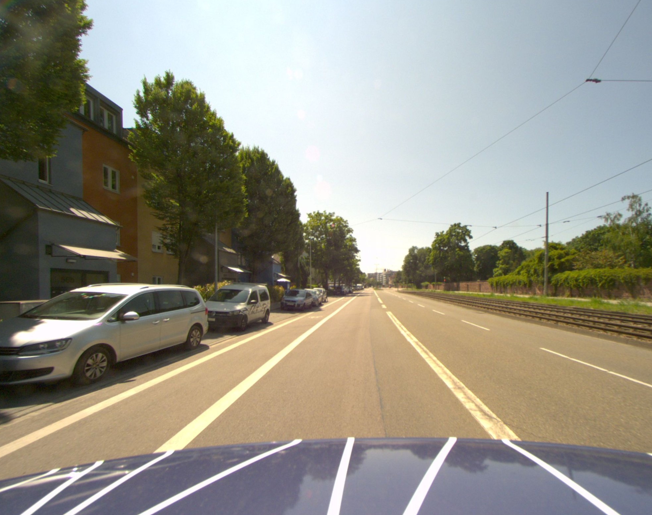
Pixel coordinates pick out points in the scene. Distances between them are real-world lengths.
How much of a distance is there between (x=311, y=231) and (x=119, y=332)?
4191cm

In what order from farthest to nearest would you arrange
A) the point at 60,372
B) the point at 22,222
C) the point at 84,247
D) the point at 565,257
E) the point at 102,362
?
the point at 565,257 > the point at 84,247 > the point at 22,222 > the point at 102,362 > the point at 60,372

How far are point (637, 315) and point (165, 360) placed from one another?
19478mm

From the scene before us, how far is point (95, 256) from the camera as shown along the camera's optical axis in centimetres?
1130

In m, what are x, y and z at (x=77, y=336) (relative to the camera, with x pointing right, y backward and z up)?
(-4.14, -5.34, -1.35)

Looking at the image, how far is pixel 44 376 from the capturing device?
15.6 ft

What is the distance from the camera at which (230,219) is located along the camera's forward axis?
17308 mm

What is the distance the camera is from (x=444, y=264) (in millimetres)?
70634

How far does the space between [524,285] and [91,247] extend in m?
42.7

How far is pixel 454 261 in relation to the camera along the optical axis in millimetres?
67718

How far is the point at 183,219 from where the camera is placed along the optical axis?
16.0 meters

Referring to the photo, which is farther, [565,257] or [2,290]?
[565,257]

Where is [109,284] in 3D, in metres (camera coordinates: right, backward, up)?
(-8.59, -12.82, -1.14)

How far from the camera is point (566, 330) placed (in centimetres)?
977

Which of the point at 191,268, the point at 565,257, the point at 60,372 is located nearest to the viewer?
the point at 60,372

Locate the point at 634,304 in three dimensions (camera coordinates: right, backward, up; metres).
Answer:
(17.50, -15.38, -2.60)

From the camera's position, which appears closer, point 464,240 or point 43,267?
point 43,267

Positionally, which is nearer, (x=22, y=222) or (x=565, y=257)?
(x=22, y=222)

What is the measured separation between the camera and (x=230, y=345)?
30.9ft

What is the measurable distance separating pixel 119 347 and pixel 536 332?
11.4 m

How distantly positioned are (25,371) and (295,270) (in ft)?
143

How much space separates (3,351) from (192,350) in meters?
3.68

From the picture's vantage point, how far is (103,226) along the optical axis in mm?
12615
